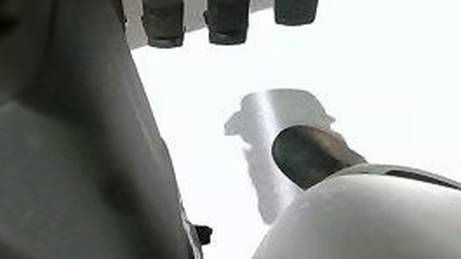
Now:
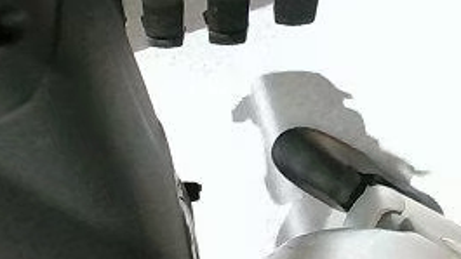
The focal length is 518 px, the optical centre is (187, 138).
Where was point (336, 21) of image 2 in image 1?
[334, 28]
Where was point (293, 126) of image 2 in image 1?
[291, 125]
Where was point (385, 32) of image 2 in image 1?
[388, 37]
